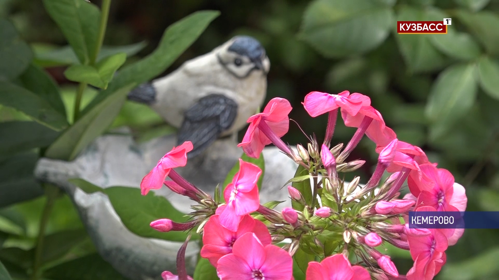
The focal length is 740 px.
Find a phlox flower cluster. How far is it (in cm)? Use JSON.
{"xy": [310, 216], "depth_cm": 31.8}
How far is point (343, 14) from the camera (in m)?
0.52
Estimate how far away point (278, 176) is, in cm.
42.9
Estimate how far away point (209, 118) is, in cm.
42.8
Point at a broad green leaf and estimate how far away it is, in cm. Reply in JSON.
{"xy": [162, 53], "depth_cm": 42.1}
